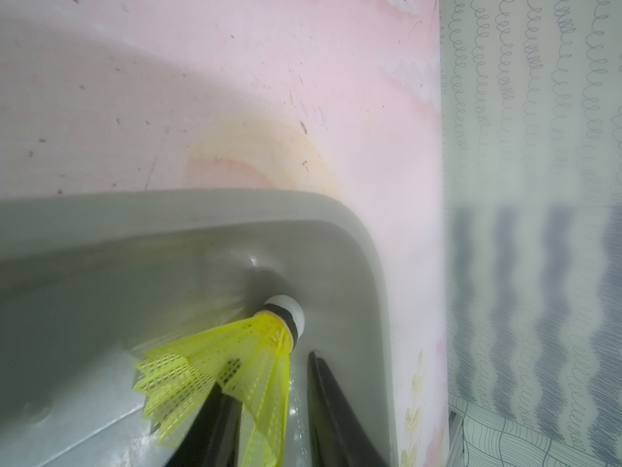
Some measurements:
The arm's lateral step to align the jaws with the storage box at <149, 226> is 0.024 m left.
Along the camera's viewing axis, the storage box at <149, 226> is 0.051 m out.
